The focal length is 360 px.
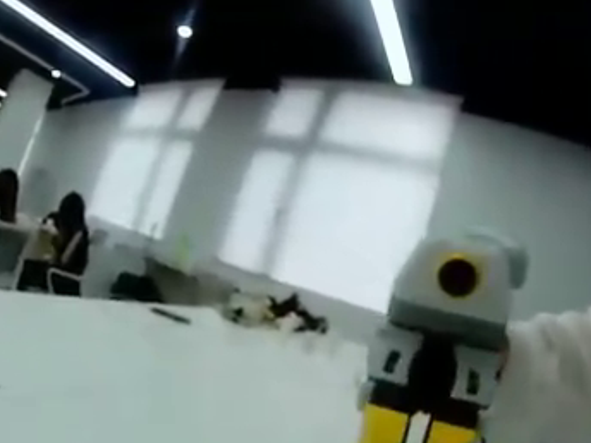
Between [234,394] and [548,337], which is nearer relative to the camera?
[548,337]

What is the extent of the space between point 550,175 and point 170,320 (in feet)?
7.657

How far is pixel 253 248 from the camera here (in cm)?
261.7

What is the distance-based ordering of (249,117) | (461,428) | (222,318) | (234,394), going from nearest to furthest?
(461,428) < (234,394) < (222,318) < (249,117)

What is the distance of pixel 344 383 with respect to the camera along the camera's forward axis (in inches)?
41.90

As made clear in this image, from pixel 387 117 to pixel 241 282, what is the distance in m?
1.558

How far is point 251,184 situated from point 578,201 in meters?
2.315

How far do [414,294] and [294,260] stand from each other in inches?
89.74

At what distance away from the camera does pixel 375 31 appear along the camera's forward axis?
2.373m

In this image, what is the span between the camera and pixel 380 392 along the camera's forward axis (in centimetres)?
16.4

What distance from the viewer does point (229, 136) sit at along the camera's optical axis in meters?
2.951

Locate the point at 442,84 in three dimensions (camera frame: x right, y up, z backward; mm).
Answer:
(998, 1049, -2403)

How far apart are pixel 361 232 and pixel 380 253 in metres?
0.188

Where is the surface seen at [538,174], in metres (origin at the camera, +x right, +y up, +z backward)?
(1.552, 0.381, -1.999)

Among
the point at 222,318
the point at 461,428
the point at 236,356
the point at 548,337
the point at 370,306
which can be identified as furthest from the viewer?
the point at 370,306

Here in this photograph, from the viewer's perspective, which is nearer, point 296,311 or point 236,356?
point 236,356

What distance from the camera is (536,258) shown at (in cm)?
188.1

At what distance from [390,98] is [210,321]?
6.491ft

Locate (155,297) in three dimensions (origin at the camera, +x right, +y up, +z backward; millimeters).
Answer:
(-684, -324, -1627)

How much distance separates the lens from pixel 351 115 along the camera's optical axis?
2598mm

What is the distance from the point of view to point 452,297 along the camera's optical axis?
0.664 ft

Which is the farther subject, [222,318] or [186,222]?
[186,222]

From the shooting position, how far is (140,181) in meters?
3.223
